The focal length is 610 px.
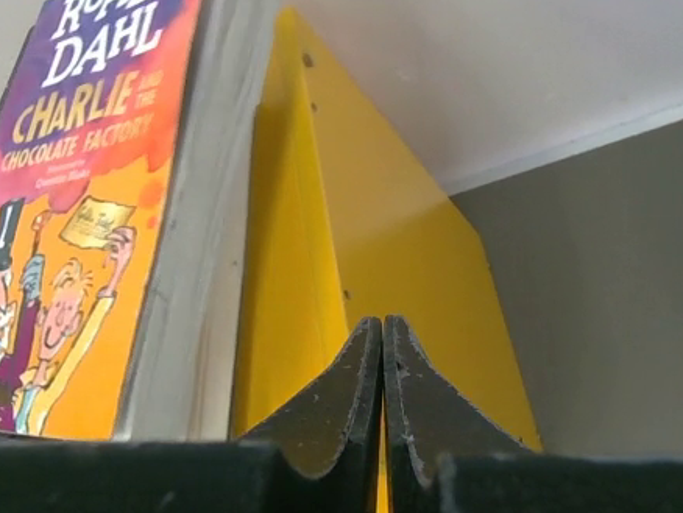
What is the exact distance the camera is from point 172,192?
0.20 meters

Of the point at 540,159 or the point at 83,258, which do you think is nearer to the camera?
the point at 83,258

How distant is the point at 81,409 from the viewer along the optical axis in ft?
0.62

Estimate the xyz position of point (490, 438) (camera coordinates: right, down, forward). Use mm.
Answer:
(19, 23, 77)

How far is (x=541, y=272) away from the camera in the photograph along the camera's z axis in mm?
567

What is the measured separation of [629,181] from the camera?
0.56 metres

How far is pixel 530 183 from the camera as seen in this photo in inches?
23.76

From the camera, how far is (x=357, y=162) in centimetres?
33.8

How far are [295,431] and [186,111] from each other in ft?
0.51

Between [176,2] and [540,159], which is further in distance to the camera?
[540,159]

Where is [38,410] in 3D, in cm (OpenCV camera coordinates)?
(-9.3, 4.8, 19.8)

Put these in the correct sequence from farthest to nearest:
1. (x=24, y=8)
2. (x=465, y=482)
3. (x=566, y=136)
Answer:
(x=566, y=136), (x=24, y=8), (x=465, y=482)

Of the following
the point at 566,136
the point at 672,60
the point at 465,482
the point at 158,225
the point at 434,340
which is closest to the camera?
the point at 465,482

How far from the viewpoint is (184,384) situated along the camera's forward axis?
0.21 m

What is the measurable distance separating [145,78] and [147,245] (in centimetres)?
6.8

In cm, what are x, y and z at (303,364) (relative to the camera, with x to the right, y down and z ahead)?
(-1.5, 4.3, 25.1)

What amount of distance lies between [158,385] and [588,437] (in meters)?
0.42

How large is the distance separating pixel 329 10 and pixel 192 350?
31.1 cm

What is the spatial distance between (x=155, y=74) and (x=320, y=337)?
0.385ft

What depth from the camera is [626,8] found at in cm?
45.2

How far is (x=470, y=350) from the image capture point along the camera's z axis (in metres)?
0.42

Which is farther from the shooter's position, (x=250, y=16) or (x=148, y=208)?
(x=250, y=16)

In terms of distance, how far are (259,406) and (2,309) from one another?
10.0 centimetres
